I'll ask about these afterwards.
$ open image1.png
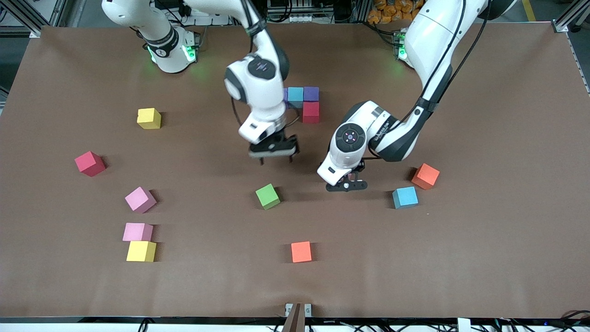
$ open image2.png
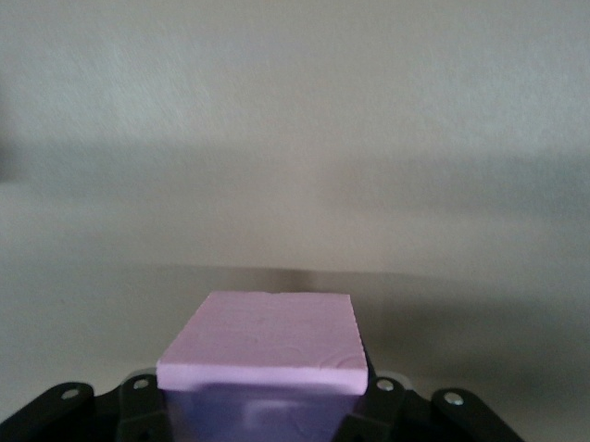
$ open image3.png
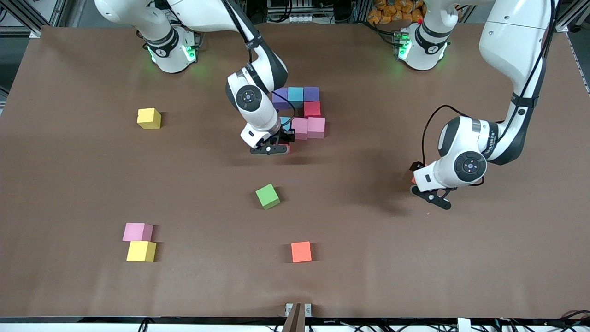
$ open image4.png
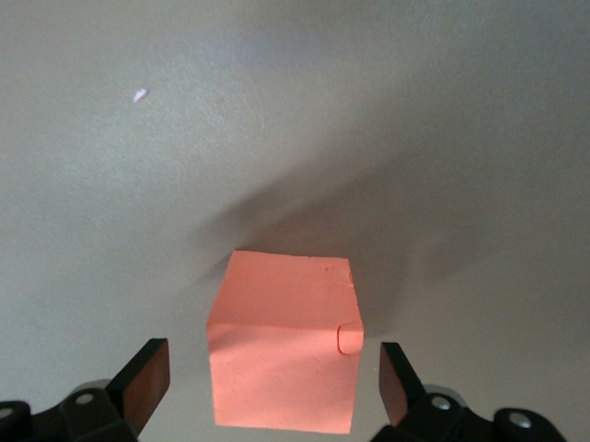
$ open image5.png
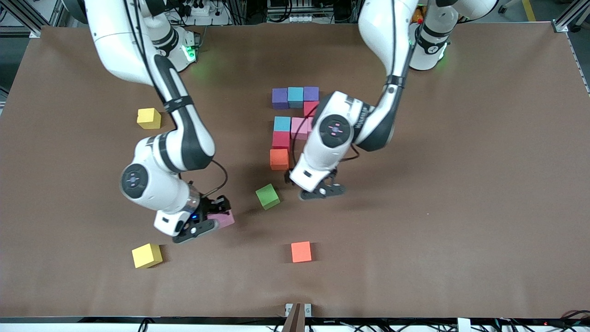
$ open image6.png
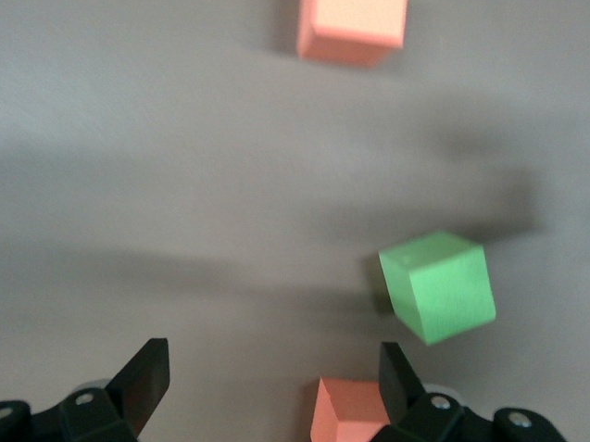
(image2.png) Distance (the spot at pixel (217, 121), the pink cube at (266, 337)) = 120 mm
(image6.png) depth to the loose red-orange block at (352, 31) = 228 mm
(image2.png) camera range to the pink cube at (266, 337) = 121 mm
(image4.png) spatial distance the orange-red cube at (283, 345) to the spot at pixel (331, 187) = 79 mm
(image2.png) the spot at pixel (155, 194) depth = 203 mm
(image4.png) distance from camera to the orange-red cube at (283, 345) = 143 mm
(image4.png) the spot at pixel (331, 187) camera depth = 178 mm
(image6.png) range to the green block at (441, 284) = 263 mm
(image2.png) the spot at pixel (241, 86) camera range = 186 mm
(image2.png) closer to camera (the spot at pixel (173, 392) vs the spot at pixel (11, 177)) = The spot at pixel (173, 392)
